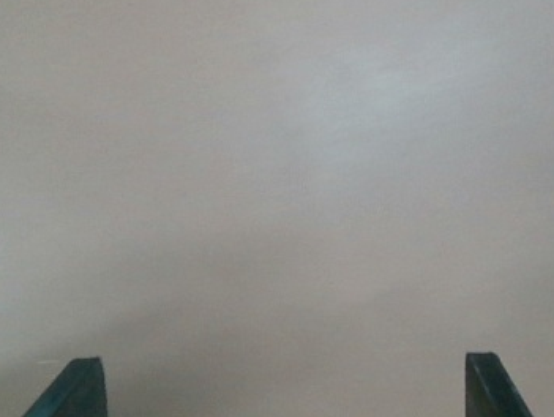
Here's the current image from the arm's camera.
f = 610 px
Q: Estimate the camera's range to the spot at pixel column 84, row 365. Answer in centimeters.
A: 15 cm
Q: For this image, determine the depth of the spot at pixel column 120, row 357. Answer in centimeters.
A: 53 cm
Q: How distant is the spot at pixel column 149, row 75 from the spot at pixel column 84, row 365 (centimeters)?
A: 40 cm
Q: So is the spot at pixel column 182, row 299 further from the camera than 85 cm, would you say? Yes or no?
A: no
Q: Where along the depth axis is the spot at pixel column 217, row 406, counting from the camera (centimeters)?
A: 54 cm
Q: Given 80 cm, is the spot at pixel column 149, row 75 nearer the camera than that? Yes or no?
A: yes
